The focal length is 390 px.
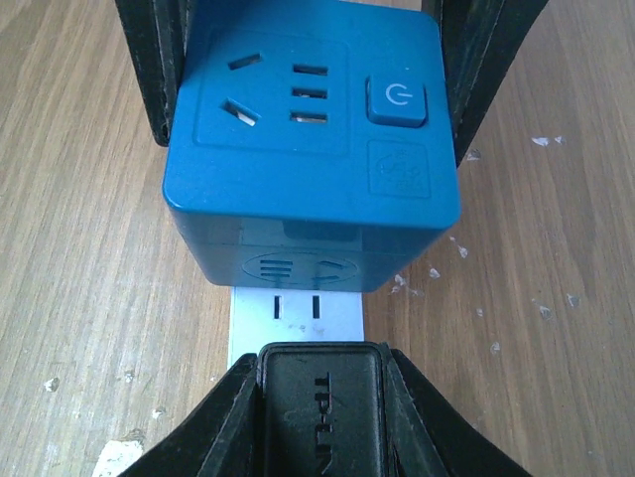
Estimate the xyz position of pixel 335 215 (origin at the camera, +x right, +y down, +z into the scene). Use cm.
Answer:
(0.3, -0.5, 7.3)

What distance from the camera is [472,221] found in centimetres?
18.2

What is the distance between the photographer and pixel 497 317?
165 mm

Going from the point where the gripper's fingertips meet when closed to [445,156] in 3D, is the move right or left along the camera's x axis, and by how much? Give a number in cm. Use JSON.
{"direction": "right", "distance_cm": 2.6}

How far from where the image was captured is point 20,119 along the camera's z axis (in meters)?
0.19

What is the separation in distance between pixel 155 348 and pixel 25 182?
10.0 centimetres

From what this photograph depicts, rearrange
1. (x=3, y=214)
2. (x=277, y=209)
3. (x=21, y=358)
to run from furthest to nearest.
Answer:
(x=3, y=214) > (x=21, y=358) > (x=277, y=209)

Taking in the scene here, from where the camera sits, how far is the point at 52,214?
170mm

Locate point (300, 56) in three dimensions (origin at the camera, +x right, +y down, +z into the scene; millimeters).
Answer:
(-4, -40, 85)

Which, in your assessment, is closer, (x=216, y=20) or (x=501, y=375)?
(x=216, y=20)

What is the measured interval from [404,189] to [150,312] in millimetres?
123

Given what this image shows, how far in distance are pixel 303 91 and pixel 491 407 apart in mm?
139

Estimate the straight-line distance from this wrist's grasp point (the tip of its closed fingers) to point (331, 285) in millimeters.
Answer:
30

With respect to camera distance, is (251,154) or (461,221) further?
(461,221)

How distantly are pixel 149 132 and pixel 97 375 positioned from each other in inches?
4.41

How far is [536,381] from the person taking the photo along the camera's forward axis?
6.15 inches

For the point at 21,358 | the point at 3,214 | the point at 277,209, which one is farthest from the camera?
the point at 3,214

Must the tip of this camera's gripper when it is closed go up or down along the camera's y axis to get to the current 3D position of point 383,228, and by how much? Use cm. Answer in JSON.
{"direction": "up", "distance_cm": 3.5}

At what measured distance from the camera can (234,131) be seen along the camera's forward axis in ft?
0.25

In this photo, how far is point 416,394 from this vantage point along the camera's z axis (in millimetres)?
70

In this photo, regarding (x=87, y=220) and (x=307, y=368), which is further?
(x=87, y=220)

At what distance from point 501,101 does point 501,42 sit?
15.2cm

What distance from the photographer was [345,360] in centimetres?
7.7

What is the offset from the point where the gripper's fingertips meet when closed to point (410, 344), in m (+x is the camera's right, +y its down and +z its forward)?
(0.037, 0.010, 0.063)

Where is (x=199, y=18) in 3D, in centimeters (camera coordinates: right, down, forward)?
(-2.6, -4.9, 8.5)

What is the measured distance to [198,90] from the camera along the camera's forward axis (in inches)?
3.11
